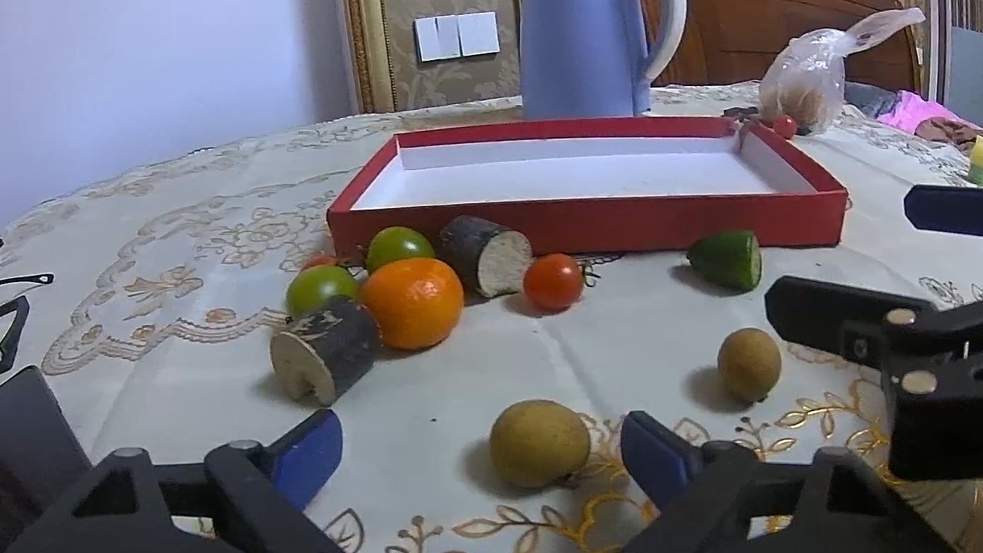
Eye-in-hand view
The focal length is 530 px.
The round brown fruit measures three centimetres across.
The camera sees the round brown fruit at a depth of fifteen centimetres.
